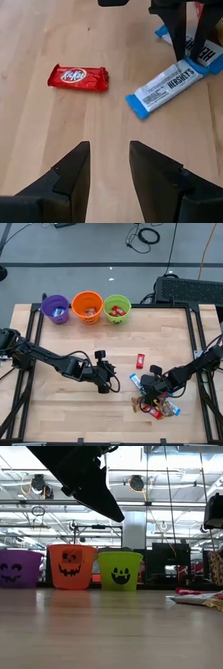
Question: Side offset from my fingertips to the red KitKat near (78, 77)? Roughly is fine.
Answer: Left 25 mm.

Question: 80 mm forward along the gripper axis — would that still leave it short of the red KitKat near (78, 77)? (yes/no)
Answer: Yes.

